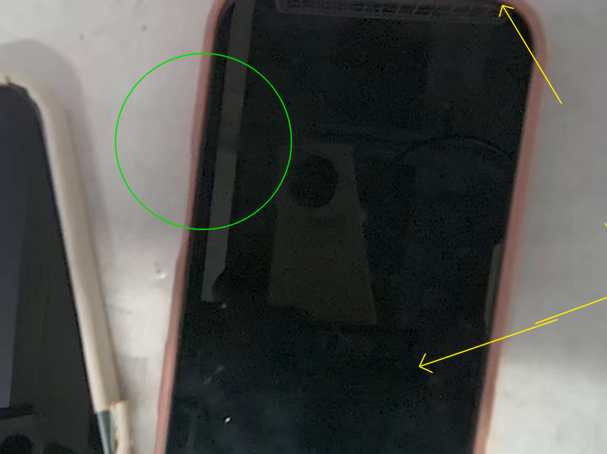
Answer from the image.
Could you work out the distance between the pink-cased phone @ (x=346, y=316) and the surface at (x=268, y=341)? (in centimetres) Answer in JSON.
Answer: {"estimate_cm": 1.9}
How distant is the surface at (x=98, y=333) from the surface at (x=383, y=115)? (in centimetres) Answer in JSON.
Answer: {"estimate_cm": 8.5}
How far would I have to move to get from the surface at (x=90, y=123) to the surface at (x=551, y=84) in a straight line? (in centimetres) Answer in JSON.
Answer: {"estimate_cm": 10.9}
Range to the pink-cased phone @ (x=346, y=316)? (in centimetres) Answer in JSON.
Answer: {"estimate_cm": 13.6}
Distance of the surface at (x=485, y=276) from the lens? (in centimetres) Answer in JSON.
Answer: {"estimate_cm": 13.4}
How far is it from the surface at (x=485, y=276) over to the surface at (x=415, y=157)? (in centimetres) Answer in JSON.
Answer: {"estimate_cm": 2.8}
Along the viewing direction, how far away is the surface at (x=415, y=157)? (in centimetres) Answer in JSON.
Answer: {"estimate_cm": 13.2}
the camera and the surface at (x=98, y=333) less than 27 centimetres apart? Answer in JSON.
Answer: {"estimate": true}
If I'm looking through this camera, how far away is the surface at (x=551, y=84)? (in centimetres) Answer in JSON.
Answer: {"estimate_cm": 13.9}
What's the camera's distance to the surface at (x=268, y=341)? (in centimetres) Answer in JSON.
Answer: {"estimate_cm": 13.7}
